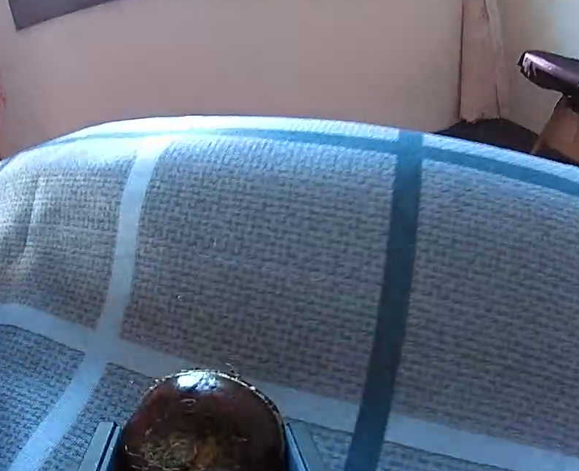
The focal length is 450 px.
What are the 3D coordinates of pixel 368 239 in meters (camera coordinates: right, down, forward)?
(0.028, 0.001, 0.158)

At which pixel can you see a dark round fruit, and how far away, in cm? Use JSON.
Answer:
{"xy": [202, 462], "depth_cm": 9.2}

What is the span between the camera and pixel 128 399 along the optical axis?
0.14 m

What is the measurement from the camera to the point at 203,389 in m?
0.10

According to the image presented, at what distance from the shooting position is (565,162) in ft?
5.25

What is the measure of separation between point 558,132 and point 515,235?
1840 millimetres

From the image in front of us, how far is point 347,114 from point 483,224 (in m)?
1.45

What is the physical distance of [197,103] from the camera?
1098 millimetres

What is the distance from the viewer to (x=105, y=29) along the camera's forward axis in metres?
0.85

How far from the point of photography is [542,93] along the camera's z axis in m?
1.97

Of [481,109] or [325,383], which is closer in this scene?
[325,383]

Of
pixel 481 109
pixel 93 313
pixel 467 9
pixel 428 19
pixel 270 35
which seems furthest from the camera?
pixel 481 109

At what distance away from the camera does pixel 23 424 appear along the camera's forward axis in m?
0.13

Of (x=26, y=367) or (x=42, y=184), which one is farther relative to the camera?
(x=42, y=184)

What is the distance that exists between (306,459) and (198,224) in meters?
0.10

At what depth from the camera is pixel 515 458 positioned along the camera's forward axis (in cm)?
12.5

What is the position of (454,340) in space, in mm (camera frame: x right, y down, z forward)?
(58, 33, 144)

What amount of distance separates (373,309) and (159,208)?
0.295 ft
